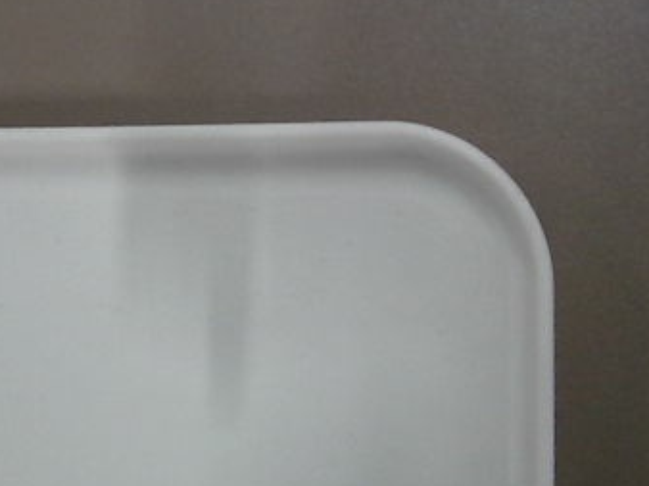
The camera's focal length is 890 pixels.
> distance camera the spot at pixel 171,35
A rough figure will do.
Its depth is about 0.22 metres.
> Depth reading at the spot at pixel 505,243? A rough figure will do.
0.20 metres or so.
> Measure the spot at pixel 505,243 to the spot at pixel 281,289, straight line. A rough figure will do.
That's roughly 0.05 metres.
